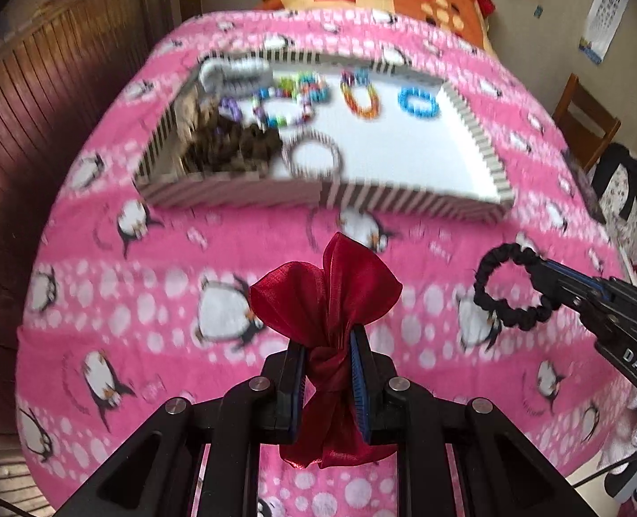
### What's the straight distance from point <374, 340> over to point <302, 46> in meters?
0.425 m

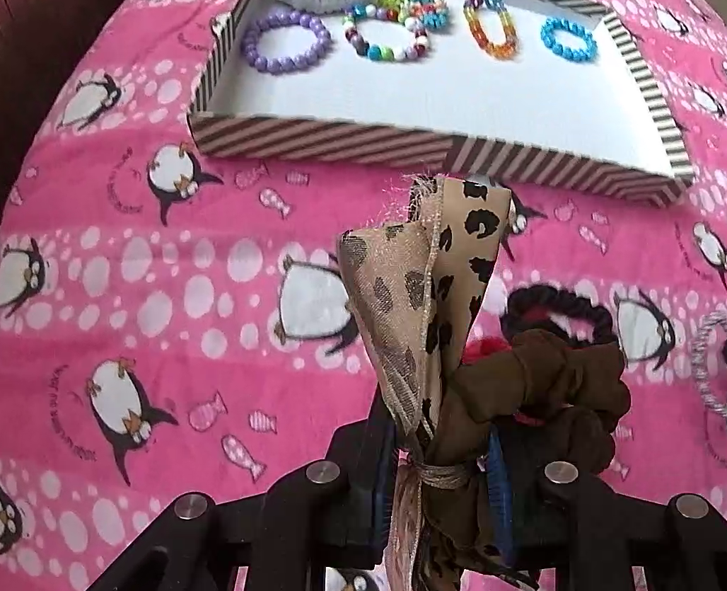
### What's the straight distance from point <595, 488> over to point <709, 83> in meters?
0.548 m

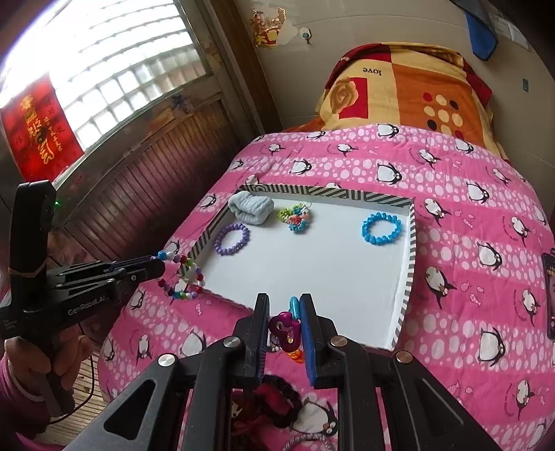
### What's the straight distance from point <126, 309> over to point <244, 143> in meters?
0.693 m

